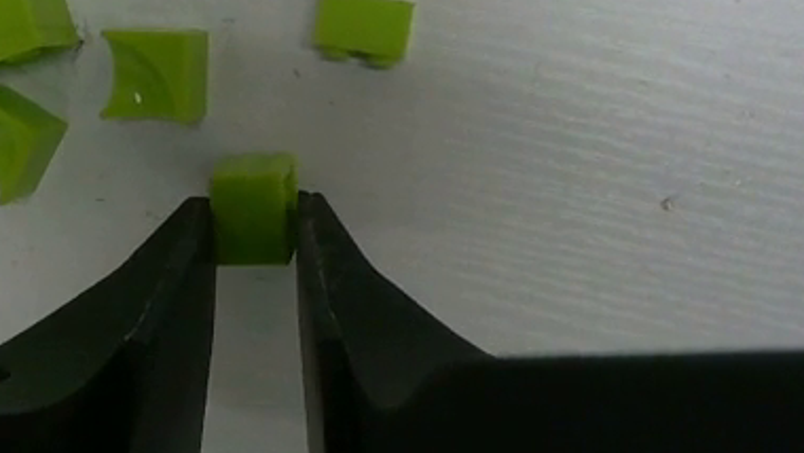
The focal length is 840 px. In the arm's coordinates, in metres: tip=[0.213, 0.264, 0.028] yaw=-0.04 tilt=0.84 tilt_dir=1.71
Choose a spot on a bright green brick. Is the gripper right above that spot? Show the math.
Bright green brick: pixel (1, 136)
Going straight down, the gripper lands at: (256, 213)
Offset right in the picture ≈ -0.047 m
Offset up in the picture ≈ 0.014 m
Picture right, in the arm's axes = (cos(yaw), sin(yaw)) = (cos(-0.04), sin(-0.04)) = (0.999, -0.040)
Picture up, in the arm's axes = (-sin(yaw), cos(yaw)) = (0.040, 0.999)
Move = offset right × picture right + offset up × picture up = -0.047 × (0.999, -0.040) + 0.014 × (0.040, 0.999) = (-0.046, 0.016) m
Goal = tip + move = (0.213, 0.264) + (-0.046, 0.016) = (0.167, 0.280) m
Length of the move = √((-0.046)² + 0.016²) = 0.049 m
Lined up (within 0.02 m)? 0.049 ≥ 0.02, so no
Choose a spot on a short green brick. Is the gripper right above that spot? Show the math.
Short green brick: pixel (15, 20)
Going straight down, the gripper lands at: (256, 213)
Offset right in the picture ≈ -0.039 m
Offset up in the picture ≈ 0.034 m
Picture right, in the arm's axes = (cos(yaw), sin(yaw)) = (cos(-0.04), sin(-0.04)) = (0.999, -0.040)
Picture up, in the arm's axes = (-sin(yaw), cos(yaw)) = (0.040, 0.999)
Move = offset right × picture right + offset up × picture up = -0.039 × (0.999, -0.040) + 0.034 × (0.040, 0.999) = (-0.038, 0.036) m
Goal = tip + move = (0.213, 0.264) + (-0.038, 0.036) = (0.175, 0.300) m
Length of the move = √((-0.038)² + 0.036²) = 0.052 m
Lined up (within 0.02 m)? 0.052 ≥ 0.02, so no
